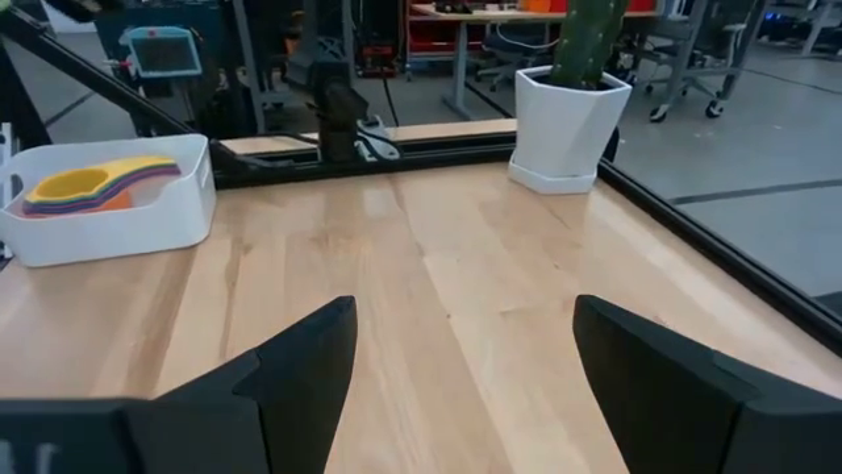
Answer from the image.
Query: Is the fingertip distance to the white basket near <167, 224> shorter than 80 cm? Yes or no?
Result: yes
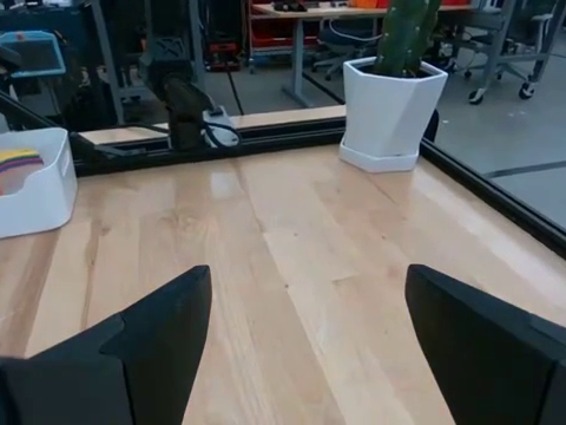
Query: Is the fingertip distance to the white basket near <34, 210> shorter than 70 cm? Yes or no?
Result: yes
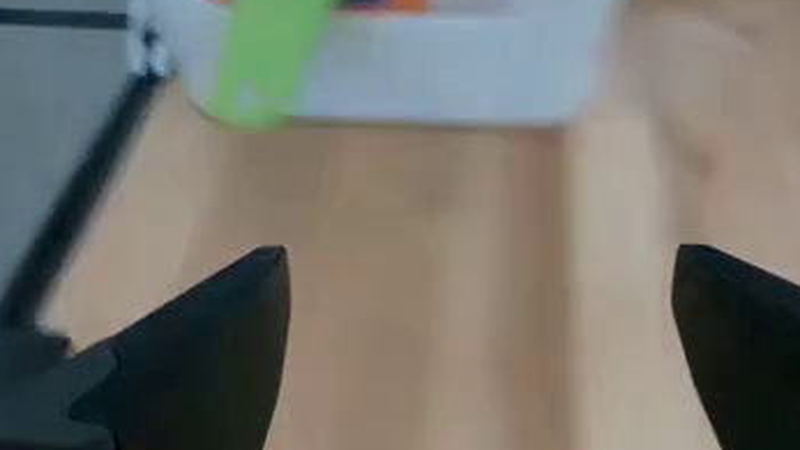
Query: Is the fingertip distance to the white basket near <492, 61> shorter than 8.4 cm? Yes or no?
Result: no
